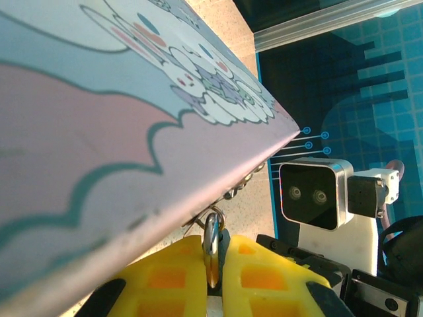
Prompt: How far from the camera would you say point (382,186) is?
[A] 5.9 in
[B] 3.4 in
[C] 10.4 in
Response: [A] 5.9 in

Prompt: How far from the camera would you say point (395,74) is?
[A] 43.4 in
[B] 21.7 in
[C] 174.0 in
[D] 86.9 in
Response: [B] 21.7 in

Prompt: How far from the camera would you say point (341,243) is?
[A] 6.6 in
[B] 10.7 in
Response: [A] 6.6 in

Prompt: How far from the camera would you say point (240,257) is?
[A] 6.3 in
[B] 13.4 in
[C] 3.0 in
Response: [C] 3.0 in

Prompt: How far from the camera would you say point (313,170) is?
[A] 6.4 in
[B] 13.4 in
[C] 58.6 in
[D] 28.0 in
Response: [A] 6.4 in

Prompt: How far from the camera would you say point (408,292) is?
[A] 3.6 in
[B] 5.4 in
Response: [B] 5.4 in

